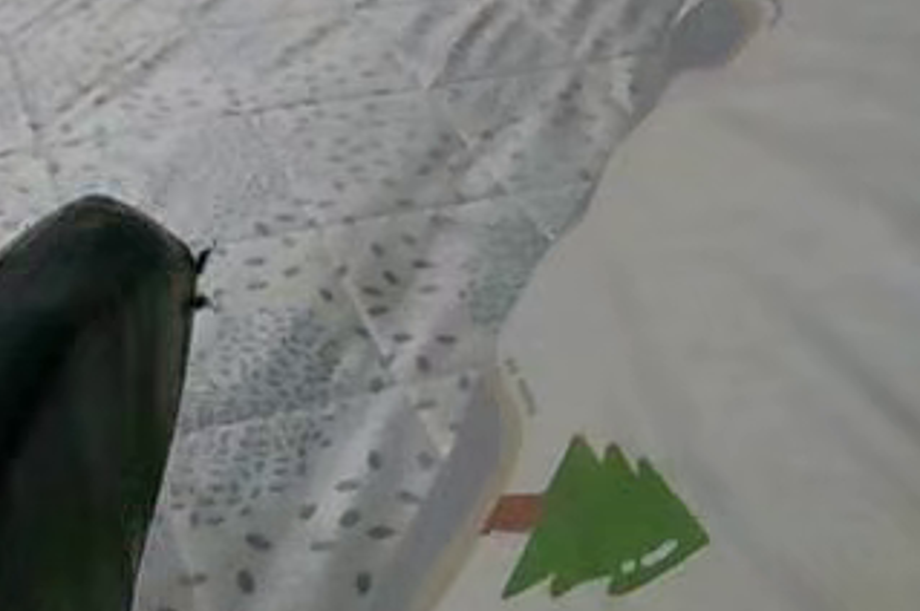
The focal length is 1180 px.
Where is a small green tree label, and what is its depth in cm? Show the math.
Location: (598, 520)
Edge pixels: (511, 598), (661, 473)
Apparent size = √((661 - 511)² + (598 - 473)²) = 195 px
Actual size ≈ 3.9 cm
Depth = focal length · actual size / apparent size = 1180 · 3.9 / 195 = 23.6 cm
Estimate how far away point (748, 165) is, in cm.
31.7
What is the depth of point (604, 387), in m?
0.272
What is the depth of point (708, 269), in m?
0.286
